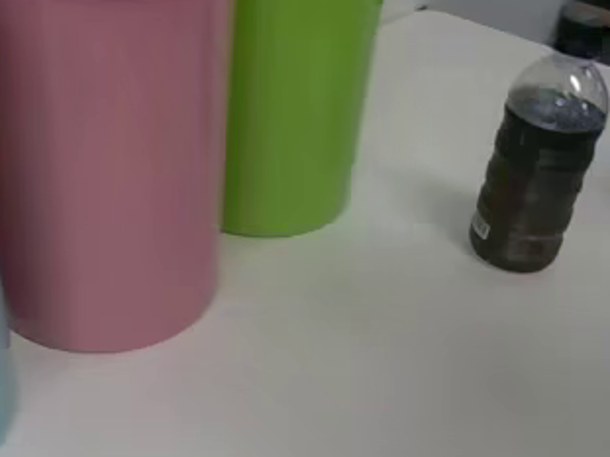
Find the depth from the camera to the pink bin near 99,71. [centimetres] 32.9 cm
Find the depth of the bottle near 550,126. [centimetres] 47.6 cm
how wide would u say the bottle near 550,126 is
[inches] 2.3 in
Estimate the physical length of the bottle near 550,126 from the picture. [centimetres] 14.7 cm
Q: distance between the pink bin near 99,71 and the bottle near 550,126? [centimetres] 27.9 cm
